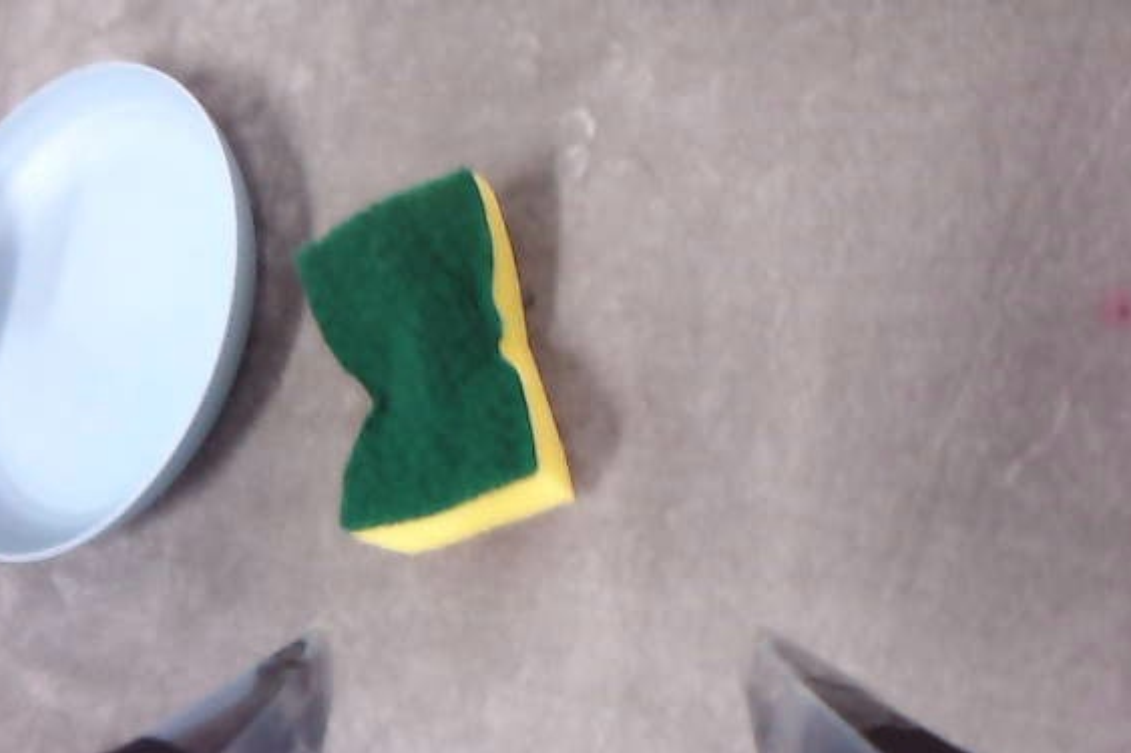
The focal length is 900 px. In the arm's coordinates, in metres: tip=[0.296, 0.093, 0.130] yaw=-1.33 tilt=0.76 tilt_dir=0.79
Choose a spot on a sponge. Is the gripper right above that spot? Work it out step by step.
Sponge: at (428, 362)
Spot straight below the gripper: (744, 687)
Gap right in the picture ≈ -0.077 m
Gap up in the picture ≈ 0.089 m
Picture right, in the arm's axes = (cos(yaw), sin(yaw)) = (cos(-1.33), sin(-1.33)) = (0.238, -0.971)
Picture up, in the arm's axes = (-sin(yaw), cos(yaw)) = (0.971, 0.238)
Move = gap right × picture right + gap up × picture up = -0.077 × (0.238, -0.971) + 0.089 × (0.971, 0.238) = (0.068, 0.096) m
Target = tip + move = (0.296, 0.093) + (0.068, 0.096) = (0.364, 0.189) m
Length of the move = √(0.068² + 0.096²) = 0.118 m
Lined up (within 0.02 m)? 0.118 ≥ 0.02, so no
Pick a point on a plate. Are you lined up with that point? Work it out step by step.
Plate: at (83, 302)
Spot straight below the gripper: (744, 687)
Gap right in the picture ≈ -0.269 m
Gap up in the picture ≈ 0.159 m
Picture right, in the arm's axes = (cos(yaw), sin(yaw)) = (cos(-1.33), sin(-1.33)) = (0.238, -0.971)
Picture up, in the arm's axes = (-sin(yaw), cos(yaw)) = (0.971, 0.238)
Move = gap right × picture right + gap up × picture up = -0.269 × (0.238, -0.971) + 0.159 × (0.971, 0.238) = (0.090, 0.299) m
Target = tip + move = (0.296, 0.093) + (0.090, 0.299) = (0.386, 0.392) m
Length of the move = √(0.090² + 0.299²) = 0.312 m
Lined up (within 0.02 m)? 0.312 ≥ 0.02, so no
